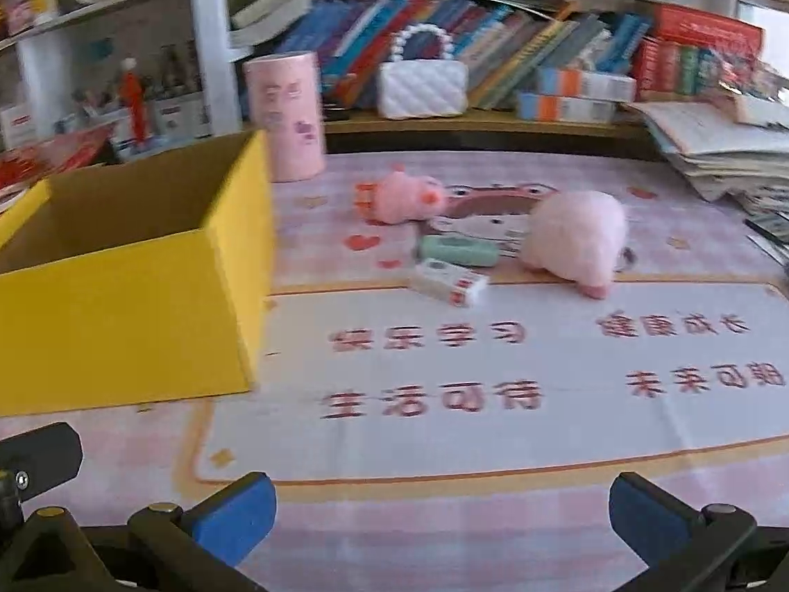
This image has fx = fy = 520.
Find the true width of the pink plush located at (576, 239). (in millimeters) Answer in a sentence. Answer: For the pink plush located at (576, 239), the width is 77 mm.
checking depth order, the pink cylinder located at (283, 85) or the cardboard box located at (121, 282) nearer the camera? Answer in a sentence. Answer: Between the cardboard box located at (121, 282) and the pink cylinder located at (283, 85), the nearer to the camera turns out to be the cardboard box.
How far away does the pink plush located at (576, 239) sit from the point where this was shot? (in millimeters) Answer in a sentence. Answer: Along the camera's viewing axis, the pink plush located at (576, 239) is 381 mm out.
